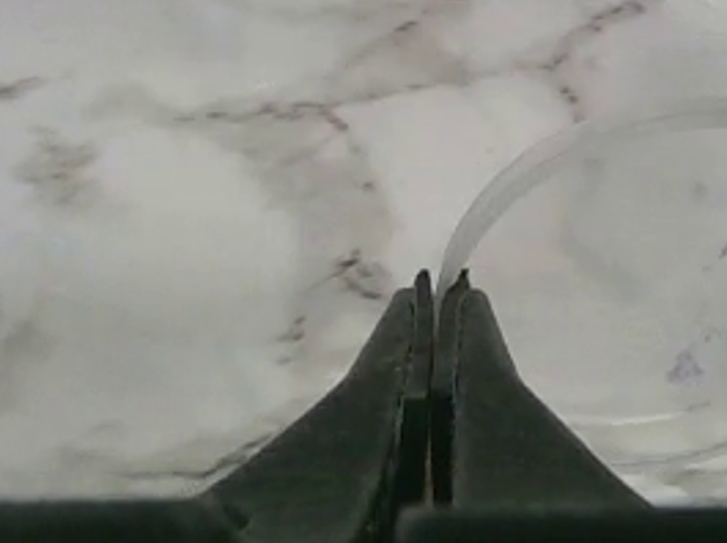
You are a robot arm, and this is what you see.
Query: Is the point at [495, 94] further back in the scene than the point at [429, 448]? True or false?
Result: True.
Query: Is the point at [113, 228] further back in the scene than the point at [445, 1]? True or false?
Result: True.
Query: Is the point at [440, 344] further back in the scene than the point at [385, 223]? True or false?
Result: False.
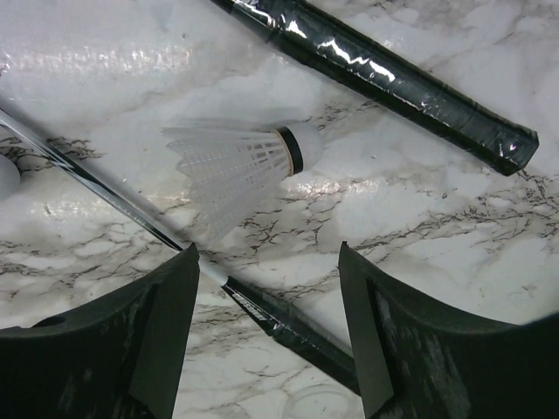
Query: Is the point at [425, 15] further back in the scene than the point at [128, 270]? True or false?
Result: False.
